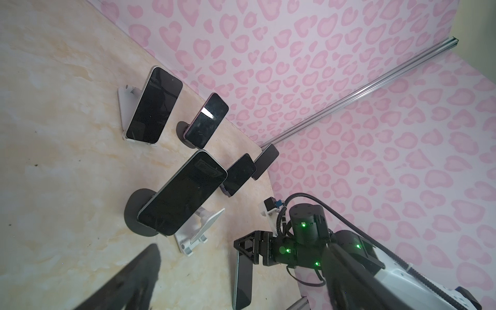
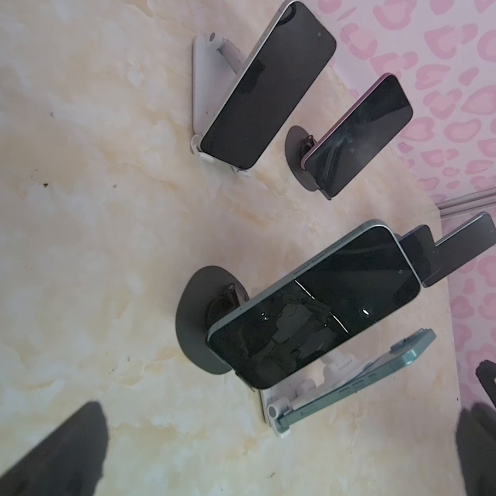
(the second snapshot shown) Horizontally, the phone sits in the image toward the right.
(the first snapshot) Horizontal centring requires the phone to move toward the right.
